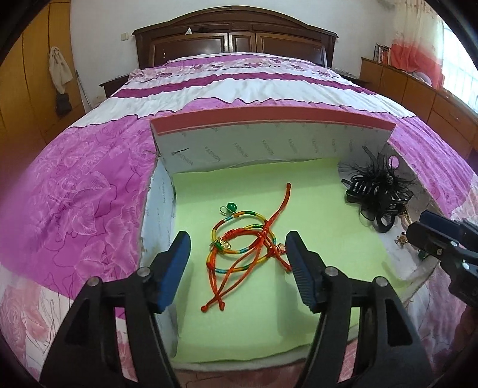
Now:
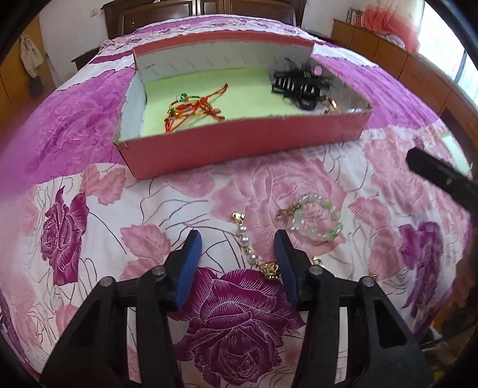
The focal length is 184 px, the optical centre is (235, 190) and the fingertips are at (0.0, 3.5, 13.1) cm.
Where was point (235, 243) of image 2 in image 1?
out of view
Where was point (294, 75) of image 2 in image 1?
[376, 180]
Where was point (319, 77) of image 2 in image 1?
[400, 182]
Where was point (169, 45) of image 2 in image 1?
[209, 121]
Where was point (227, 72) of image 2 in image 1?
[291, 165]
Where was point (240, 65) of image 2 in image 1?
[309, 155]
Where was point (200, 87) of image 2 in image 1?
[254, 188]
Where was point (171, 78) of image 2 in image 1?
[212, 171]
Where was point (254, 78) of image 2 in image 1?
[324, 173]
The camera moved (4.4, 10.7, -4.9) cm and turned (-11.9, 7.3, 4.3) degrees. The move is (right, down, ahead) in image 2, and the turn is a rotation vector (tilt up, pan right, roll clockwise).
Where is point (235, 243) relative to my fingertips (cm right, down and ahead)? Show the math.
Match in image 1: out of view, so can't triangulate
Depth by eye ~ 12.3 cm
Right of the camera = (x - centre x) * depth / focal length = (235 - 235) * 12.3 / 184 = 0.0 cm
Down from the camera = (y - centre y) * depth / focal length = (243 - 190) * 12.3 / 184 = 3.5 cm
Offset = (right, down, depth) - fingertips = (0.0, 3.5, 12.3) - (0.0, 3.5, 13.1) = (0.0, 0.0, -0.8) cm
Is that point where the fingertips would close? yes
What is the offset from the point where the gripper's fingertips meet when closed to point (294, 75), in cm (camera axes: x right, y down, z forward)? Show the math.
Match in image 1: (376, 180)
Lens distortion: too large to triangulate
Depth by eye ~ 20.9 cm
Right of the camera ~ 8.1 cm
Down from the camera ~ -16.0 cm
Offset = (right, down, depth) - fingertips = (8.1, -16.0, 20.9) - (0.0, 3.5, 13.1) = (8.1, -19.5, 7.8) cm
Is that point where the fingertips would close? no
